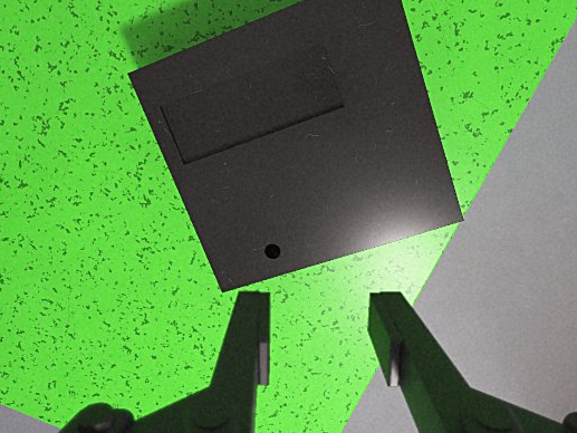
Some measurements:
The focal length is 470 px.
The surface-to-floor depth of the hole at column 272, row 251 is 1.7 cm.
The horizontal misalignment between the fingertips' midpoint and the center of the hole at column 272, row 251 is 10.1 cm.
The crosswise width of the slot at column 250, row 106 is 4.8 cm.
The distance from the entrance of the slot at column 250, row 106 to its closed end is 0.4 cm.
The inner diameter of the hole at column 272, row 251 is 1.3 cm.
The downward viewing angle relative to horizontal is 72 deg.
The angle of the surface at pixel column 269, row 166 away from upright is 90 deg.
